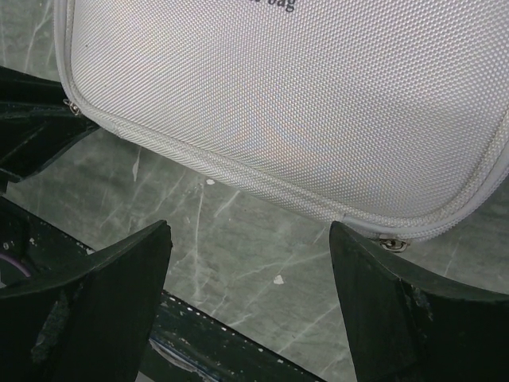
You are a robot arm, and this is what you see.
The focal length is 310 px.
Question: Does the white case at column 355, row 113 appear on the right-hand side relative to the gripper?
A. Yes
B. No
Answer: A

Question: Need depth of the white case from the camera.
A. 21.2 centimetres
B. 13.4 centimetres
Answer: B

